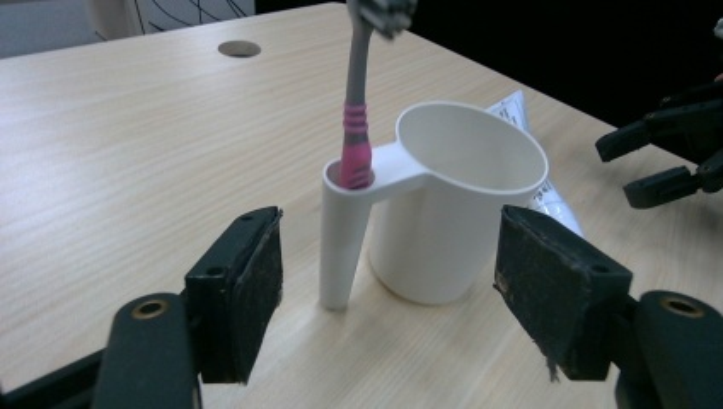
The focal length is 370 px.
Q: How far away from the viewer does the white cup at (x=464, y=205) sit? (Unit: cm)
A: 16.1
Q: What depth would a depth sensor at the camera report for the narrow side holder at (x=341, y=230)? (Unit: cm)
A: 16.2
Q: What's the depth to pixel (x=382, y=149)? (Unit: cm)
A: 16.4
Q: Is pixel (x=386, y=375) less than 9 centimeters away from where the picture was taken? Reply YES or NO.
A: NO
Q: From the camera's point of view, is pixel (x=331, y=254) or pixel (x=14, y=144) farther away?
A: pixel (x=14, y=144)
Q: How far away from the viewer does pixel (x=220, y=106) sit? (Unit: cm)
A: 34.7
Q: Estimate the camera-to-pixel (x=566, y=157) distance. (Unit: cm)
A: 37.3
